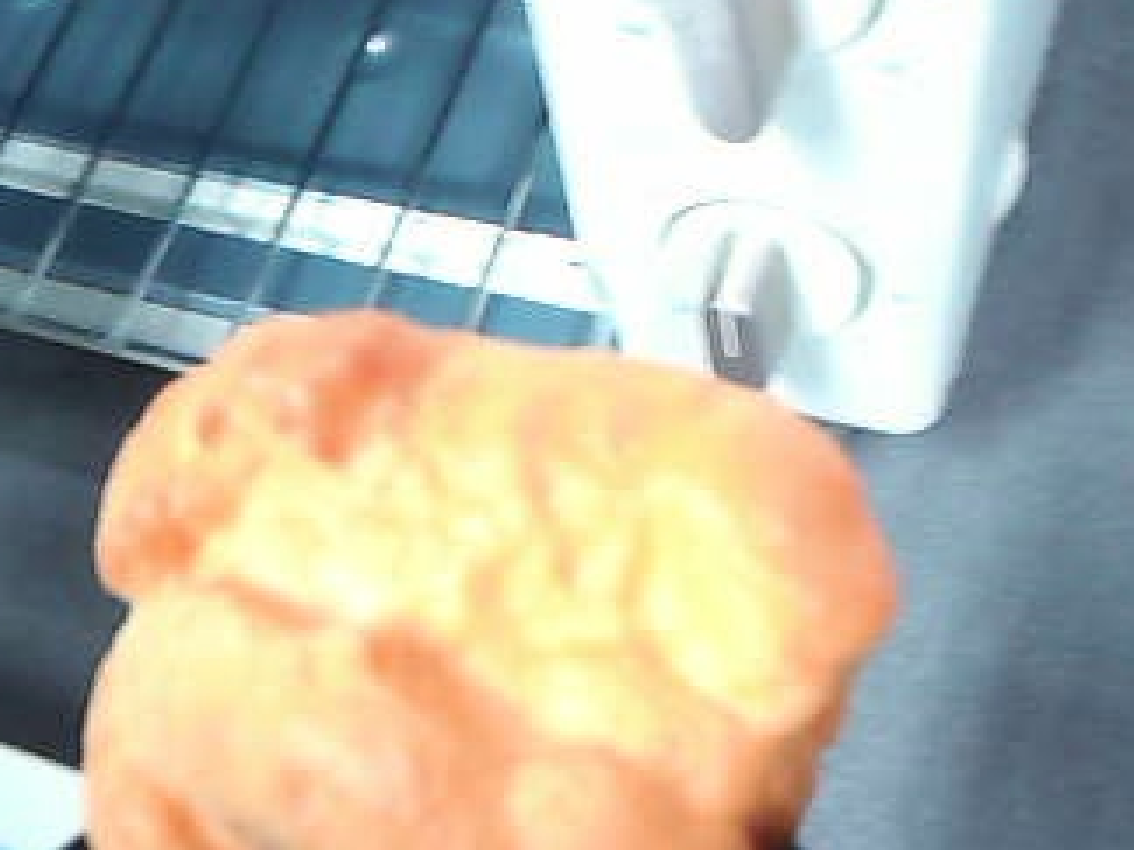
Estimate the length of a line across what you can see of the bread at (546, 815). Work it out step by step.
Real size ≈ 4.2 cm
Endpoints: (90, 802), (796, 823)
Size in pixels = √((796 - 90)² + (823 - 802)²) = 706 px
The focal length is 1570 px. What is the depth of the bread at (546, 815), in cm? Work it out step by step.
Depth = focal length × real size / size in pixels = 1570 × 4.2 / 706 = 9.3 cm
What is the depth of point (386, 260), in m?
0.352
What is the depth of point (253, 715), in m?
0.086
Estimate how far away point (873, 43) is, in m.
0.222
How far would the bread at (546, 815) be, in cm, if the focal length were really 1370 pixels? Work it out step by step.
Depth = focal length × real size / size in pixels = 1370 × 4.2 / 706 = 8.2 cm
